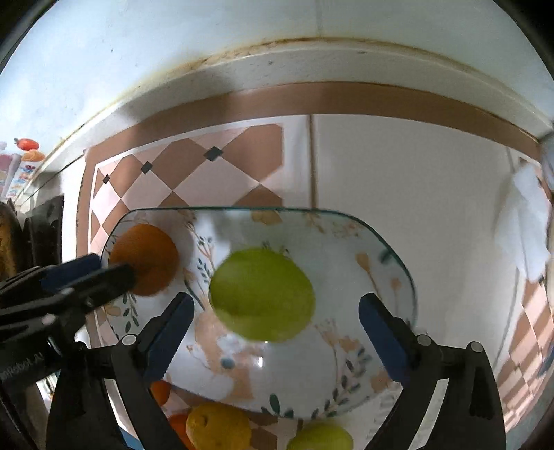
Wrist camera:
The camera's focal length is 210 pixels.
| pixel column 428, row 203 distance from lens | 132mm |
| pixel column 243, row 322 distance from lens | 101mm |
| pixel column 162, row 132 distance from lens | 183mm |
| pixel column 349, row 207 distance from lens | 146mm |
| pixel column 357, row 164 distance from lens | 145mm |
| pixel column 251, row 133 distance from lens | 162mm |
